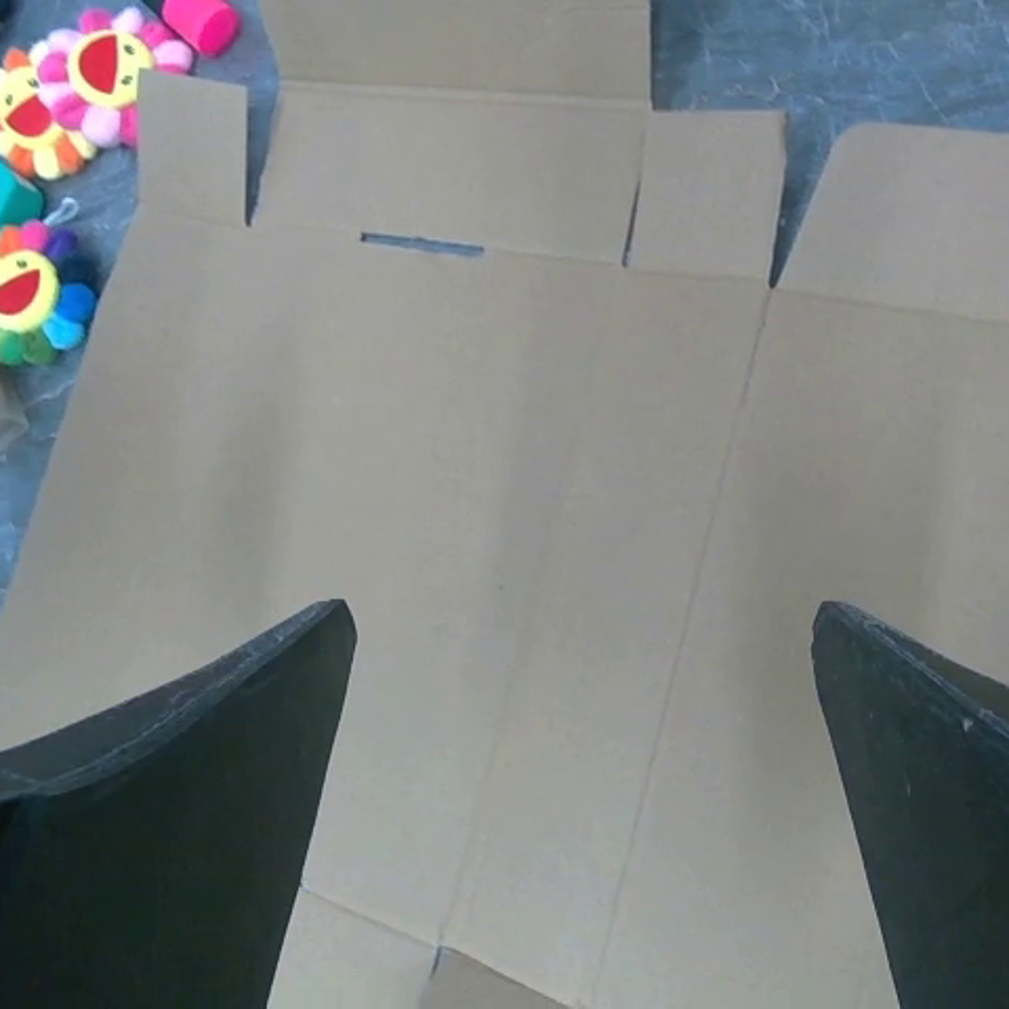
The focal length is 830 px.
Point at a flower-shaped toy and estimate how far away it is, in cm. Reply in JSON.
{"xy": [32, 303], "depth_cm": 38.3}
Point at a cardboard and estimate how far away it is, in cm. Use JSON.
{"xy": [583, 482], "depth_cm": 30.4}
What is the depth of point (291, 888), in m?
0.121
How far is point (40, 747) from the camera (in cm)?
8.6
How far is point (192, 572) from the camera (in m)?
0.348
